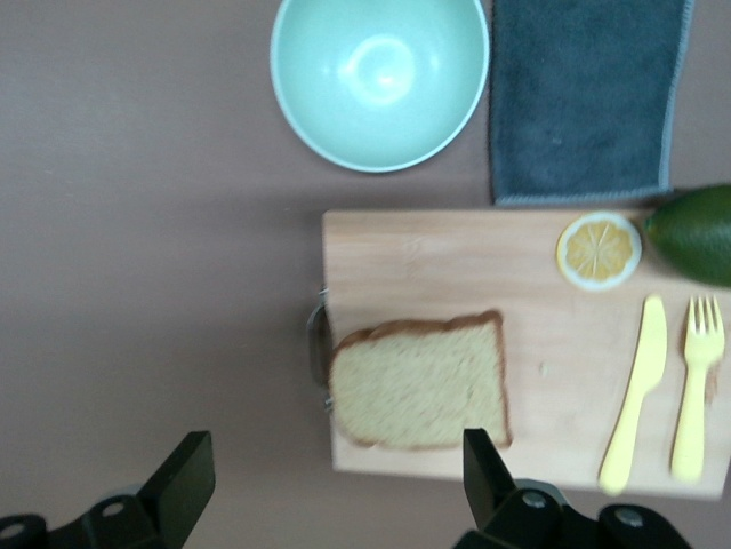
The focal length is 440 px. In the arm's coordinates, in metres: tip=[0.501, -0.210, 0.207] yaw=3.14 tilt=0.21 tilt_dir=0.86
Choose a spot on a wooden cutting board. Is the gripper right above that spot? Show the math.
Wooden cutting board: pixel (394, 263)
Where the gripper would land: (386, 283)
Error right in the picture ≈ 0.007 m
Error up in the picture ≈ 0.017 m
Picture right, in the arm's axes = (cos(yaw), sin(yaw)) = (cos(3.14), sin(3.14)) = (-1.000, 0.002)
Picture up, in the arm's axes = (-sin(yaw), cos(yaw)) = (-0.002, -1.000)
Move = error right · picture right + error up · picture up = 0.007 · (-1.000, 0.002) + 0.017 · (-0.002, -1.000) = (-0.007, -0.017) m
New position = tip + move = (0.501, -0.210) + (-0.007, -0.017) = (0.494, -0.227) m
Length of the move = √((-0.007)² + (-0.017)²) = 0.018 m
Lined up (within 0.02 m)? 0.018 < 0.02, so yes
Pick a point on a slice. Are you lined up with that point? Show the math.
Slice: pixel (412, 382)
Where the gripper would land: (386, 283)
Error right in the picture ≈ 0.023 m
Error up in the picture ≈ -0.077 m
Picture right, in the arm's axes = (cos(yaw), sin(yaw)) = (cos(3.14), sin(3.14)) = (-1.000, 0.002)
Picture up, in the arm's axes = (-sin(yaw), cos(yaw)) = (-0.002, -1.000)
Move = error right · picture right + error up · picture up = 0.023 · (-1.000, 0.002) + (-0.077) · (-0.002, -1.000) = (-0.023, 0.077) m
New position = tip + move = (0.501, -0.210) + (-0.023, 0.077) = (0.478, -0.133) m
Length of the move = √((-0.023)² + 0.077²) = 0.080 m
Lined up (within 0.02 m)? 0.080 ≥ 0.02, so no
